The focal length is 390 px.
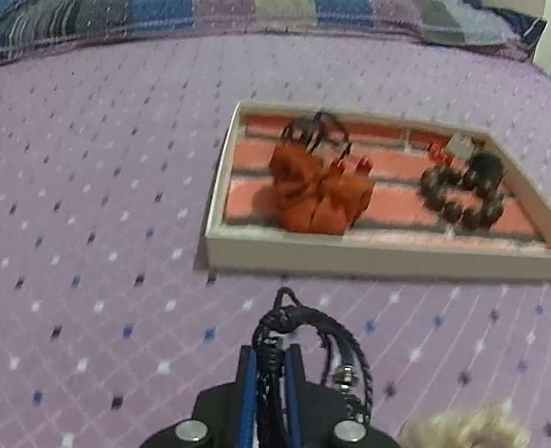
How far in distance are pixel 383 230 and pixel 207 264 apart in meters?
0.154

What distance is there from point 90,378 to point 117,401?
0.025m

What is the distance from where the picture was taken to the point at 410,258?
0.276 m

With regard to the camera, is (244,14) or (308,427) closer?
(308,427)

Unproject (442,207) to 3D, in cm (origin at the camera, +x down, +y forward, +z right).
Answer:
(-1.8, 35.5, 16.2)

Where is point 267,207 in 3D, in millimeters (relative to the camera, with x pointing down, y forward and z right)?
(-15, 349, -7)

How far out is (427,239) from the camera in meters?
0.328

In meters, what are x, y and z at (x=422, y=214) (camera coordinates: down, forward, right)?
(-0.011, 0.356, 0.140)

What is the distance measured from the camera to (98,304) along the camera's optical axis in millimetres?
252

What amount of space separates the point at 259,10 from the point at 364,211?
81.3 cm

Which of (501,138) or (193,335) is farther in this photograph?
(501,138)

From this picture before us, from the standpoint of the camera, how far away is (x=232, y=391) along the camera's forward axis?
8.6cm

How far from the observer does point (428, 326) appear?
0.254 metres

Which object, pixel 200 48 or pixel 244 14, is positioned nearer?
pixel 200 48

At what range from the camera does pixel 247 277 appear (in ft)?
0.930

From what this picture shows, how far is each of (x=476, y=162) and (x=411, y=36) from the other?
0.794 metres

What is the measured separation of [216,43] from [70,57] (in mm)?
370

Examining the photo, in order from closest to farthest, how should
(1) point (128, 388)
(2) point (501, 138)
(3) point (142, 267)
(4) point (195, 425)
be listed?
1. (4) point (195, 425)
2. (1) point (128, 388)
3. (3) point (142, 267)
4. (2) point (501, 138)

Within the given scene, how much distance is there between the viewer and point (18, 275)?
0.880ft

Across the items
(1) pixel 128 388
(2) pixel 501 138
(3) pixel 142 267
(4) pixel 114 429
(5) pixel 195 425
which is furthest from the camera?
(2) pixel 501 138

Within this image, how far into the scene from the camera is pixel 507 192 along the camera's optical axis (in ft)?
1.329

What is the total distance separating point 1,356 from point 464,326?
0.328m

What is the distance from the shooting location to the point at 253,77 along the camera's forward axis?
635mm
